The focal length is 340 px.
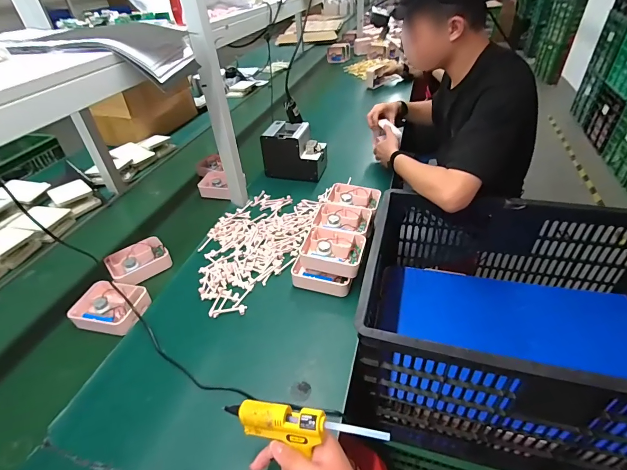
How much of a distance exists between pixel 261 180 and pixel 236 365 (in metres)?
0.643

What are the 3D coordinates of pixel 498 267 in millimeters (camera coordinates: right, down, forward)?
(519, 92, 955)

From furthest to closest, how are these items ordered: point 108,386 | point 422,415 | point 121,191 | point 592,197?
point 592,197 → point 121,191 → point 422,415 → point 108,386

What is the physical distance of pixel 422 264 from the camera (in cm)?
102.9

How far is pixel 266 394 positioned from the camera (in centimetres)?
56.3

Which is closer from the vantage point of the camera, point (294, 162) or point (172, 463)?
point (172, 463)

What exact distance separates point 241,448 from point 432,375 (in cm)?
33.9

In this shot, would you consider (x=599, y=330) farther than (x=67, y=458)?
Yes

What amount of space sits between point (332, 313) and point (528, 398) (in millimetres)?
362

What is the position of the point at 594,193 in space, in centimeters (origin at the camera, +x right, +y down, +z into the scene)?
(186.0, -27.1, 224.5)

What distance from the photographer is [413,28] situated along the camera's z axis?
87.6 cm

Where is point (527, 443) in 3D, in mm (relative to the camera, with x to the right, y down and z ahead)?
(416, 404, 659)

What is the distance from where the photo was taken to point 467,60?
89.9 centimetres

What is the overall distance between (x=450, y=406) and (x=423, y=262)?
17.75 inches

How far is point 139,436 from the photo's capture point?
525 millimetres

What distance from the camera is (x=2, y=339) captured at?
84.1cm

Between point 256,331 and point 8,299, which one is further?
point 8,299

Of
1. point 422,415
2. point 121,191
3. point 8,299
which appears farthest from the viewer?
point 121,191

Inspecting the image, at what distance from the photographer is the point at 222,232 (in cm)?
88.8

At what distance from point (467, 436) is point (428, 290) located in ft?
1.200

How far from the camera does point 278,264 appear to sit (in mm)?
795

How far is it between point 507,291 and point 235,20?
1.046m

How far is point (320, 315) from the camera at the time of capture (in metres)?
0.700
